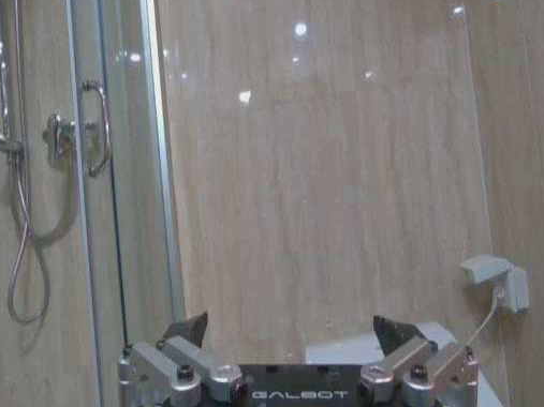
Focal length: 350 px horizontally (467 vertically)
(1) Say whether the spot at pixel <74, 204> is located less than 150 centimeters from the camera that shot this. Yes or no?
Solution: Yes.
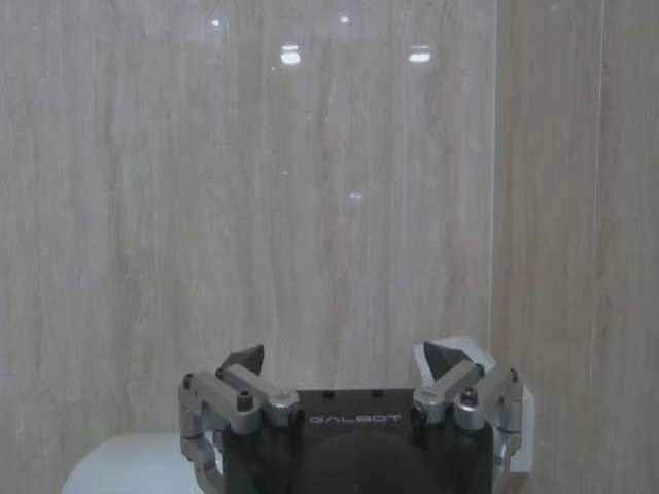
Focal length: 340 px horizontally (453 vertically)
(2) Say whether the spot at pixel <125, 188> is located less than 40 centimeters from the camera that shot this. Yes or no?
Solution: No.
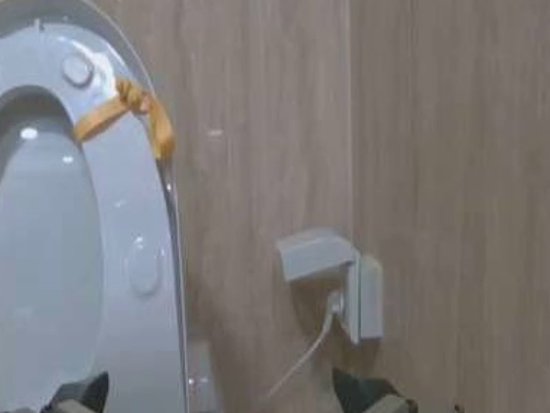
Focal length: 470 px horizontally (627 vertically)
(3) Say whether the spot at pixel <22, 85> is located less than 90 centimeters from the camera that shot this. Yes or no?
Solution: Yes.
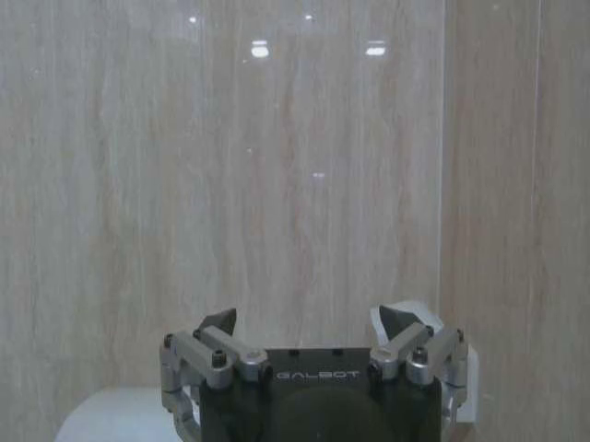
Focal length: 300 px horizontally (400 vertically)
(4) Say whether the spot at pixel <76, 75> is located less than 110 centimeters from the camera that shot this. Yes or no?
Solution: Yes.
